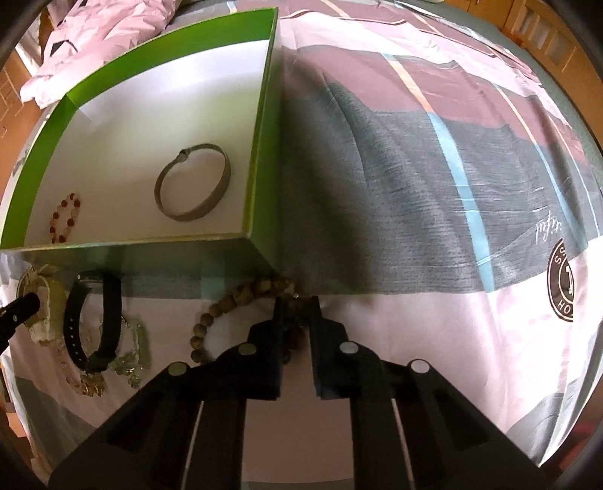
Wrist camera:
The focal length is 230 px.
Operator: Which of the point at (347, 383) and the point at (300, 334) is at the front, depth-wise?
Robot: point at (347, 383)
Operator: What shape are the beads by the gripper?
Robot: The beads are roundish.
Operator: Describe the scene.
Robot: A black gripper reaches over a bed with a grey, pink and white striped cover, closing near a brown beaded bracelet. A green-edged box with a white interior holds a dark band and a small red beaded loop. Other accessories, including a black strap, lie on the bed beside the box.
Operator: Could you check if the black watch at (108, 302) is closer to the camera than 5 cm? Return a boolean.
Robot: false
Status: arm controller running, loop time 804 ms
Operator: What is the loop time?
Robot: 804 ms
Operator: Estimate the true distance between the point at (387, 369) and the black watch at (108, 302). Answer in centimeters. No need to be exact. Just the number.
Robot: 16
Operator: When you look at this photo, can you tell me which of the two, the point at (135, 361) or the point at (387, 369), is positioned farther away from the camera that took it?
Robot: point at (135, 361)
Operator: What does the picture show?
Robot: A black gripper is above a striped bed cover, near a beaded bracelet and an open box with bracelets in it.
